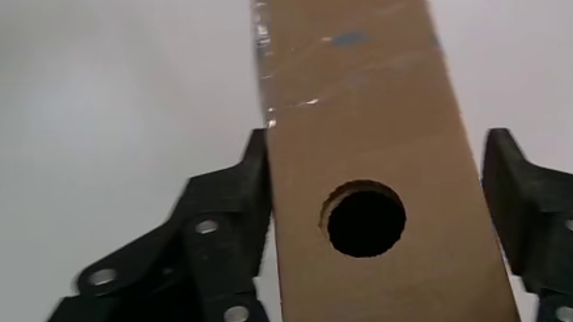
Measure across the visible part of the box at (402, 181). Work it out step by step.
True span ~ 4.9 cm
Opposite edges: (274, 197), (477, 172)
Span in pixels = sqrt((477 - 274)**2 + (197 - 172)**2) = 205 px
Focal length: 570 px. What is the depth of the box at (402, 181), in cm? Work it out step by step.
Depth = focal length * true span / span in pixels = 570 * 4.9 / 205 = 13.6 cm
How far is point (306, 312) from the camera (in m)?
0.124
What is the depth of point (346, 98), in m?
0.149
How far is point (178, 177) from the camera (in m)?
0.408
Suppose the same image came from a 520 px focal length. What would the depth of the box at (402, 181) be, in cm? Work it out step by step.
Depth = focal length * true span / span in pixels = 520 * 4.9 / 205 = 12.4 cm
